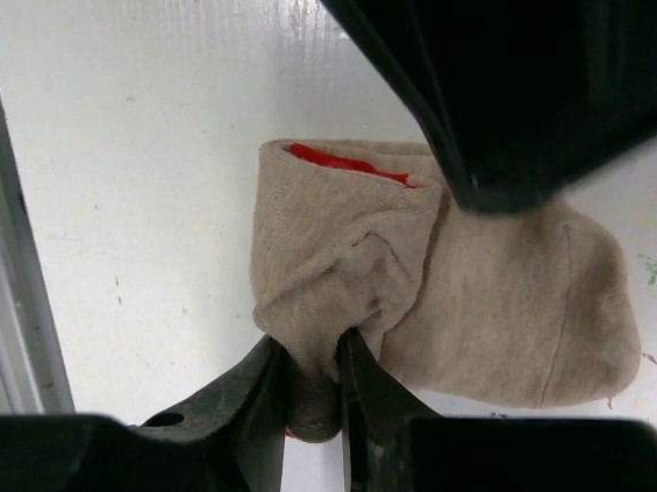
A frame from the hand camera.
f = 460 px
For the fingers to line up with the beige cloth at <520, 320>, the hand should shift 2.4 inches right.
